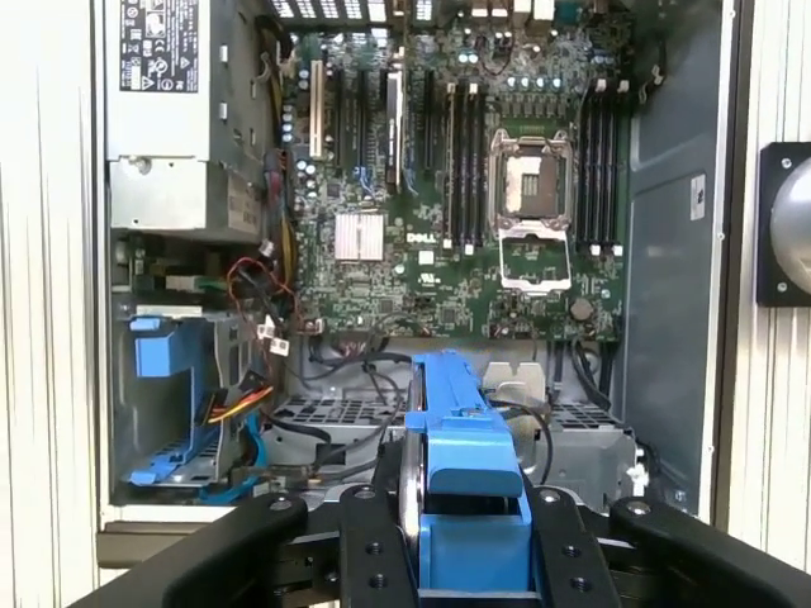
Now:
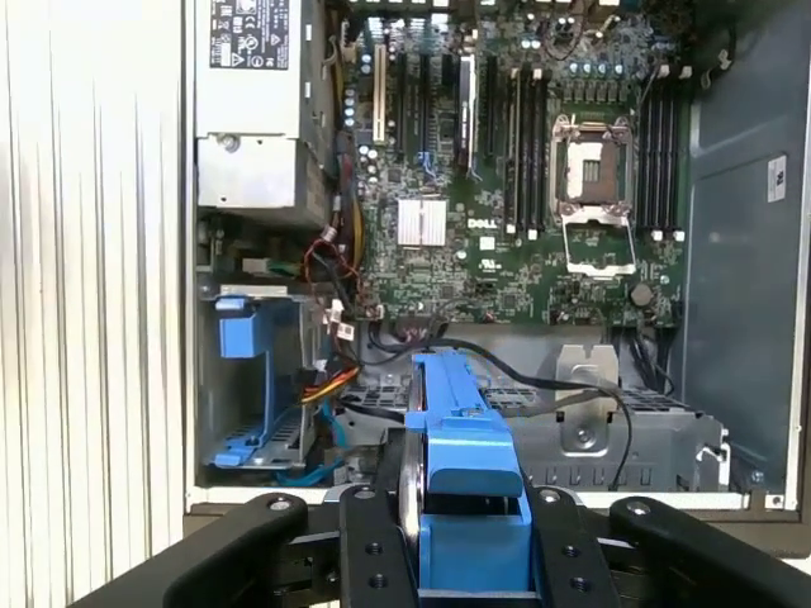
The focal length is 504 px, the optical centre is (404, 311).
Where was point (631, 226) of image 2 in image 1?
[570, 240]
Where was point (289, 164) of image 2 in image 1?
[200, 186]
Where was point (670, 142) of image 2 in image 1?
[610, 156]
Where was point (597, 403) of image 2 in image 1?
[524, 420]
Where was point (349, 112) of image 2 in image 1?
[287, 127]
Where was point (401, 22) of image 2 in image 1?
[339, 37]
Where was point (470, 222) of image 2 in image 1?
[409, 236]
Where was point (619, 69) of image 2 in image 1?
[557, 82]
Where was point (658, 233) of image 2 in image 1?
[596, 248]
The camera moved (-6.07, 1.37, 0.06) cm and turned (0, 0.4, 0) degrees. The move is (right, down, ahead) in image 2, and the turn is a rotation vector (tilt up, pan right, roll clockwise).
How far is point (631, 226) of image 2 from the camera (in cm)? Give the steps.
Match in image 1: (570, 240)
Lens distortion: small
Without the rotation = (570, 240) rotated by (0, -0.4, 0) degrees = (566, 240)
Shift in x = 566 − 631 = -65 px
Pixels from centre = 566 − 404 = 162 px
Depth = (focal length × move right − pixels from centre × move ahead) / shift = (504 × (-6.07) − 162 × 0.06) / (-65) = (-3059.28 − 9.72) / (-65) = -3069 / (-65) = 47.2 cm
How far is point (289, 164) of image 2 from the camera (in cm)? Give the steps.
Match in image 1: (200, 186)
Lens distortion: small
Without the rotation = (200, 186) rotated by (0, -0.4, 0) degrees = (196, 186)
Shift in x = 196 − 289 = -93 px
Pixels from centre = 196 − 404 = -208 px
Depth = (focal length × move right − pixels from centre × move ahead) / shift = (504 × (-6.07) − (-208) × 0.06) / (-93) = (-3059.28 − (-12.48)) / (-93) = -3046.8 / (-93) = 32.8 cm
